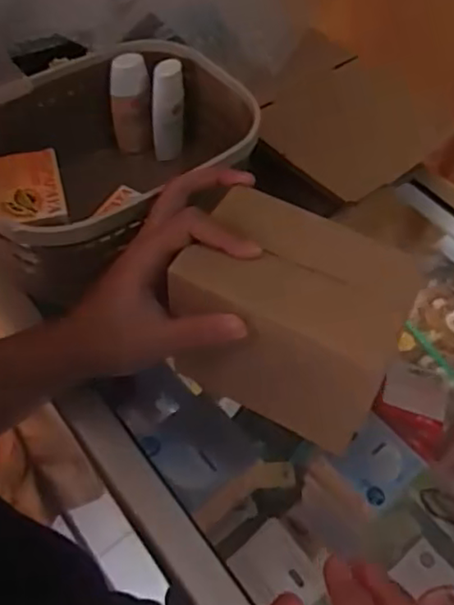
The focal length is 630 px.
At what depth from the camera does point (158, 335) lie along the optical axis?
37.5 centimetres

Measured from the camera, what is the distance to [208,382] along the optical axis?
0.427 meters

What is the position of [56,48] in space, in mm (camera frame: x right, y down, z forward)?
(-153, -228, 551)

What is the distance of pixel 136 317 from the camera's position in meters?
0.381

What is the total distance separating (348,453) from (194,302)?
0.249m

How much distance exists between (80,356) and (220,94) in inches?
10.60

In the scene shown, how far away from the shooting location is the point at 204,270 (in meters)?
0.361

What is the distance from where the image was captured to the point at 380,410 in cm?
57.2

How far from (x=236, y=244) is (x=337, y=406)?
12.5 centimetres

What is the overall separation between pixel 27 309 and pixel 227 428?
0.190 metres

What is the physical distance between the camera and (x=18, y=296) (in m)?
0.499

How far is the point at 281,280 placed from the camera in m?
0.357

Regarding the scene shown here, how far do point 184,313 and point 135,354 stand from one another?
0.131ft

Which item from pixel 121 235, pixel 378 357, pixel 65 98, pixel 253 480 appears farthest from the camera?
pixel 253 480

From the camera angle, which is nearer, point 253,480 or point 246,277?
point 246,277

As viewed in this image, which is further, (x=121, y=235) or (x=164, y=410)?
(x=164, y=410)

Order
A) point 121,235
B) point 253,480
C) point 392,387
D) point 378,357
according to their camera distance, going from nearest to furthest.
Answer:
point 378,357 < point 121,235 < point 392,387 < point 253,480

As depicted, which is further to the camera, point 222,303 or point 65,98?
point 65,98

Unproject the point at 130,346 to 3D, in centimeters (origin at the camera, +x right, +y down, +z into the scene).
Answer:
(-5.6, 2.5, 38.2)

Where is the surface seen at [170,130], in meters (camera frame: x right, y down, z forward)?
(-0.050, -0.153, 0.551)

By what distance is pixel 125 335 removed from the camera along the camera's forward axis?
382 mm

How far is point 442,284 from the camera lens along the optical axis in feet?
5.615

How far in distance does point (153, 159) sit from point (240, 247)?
232 mm
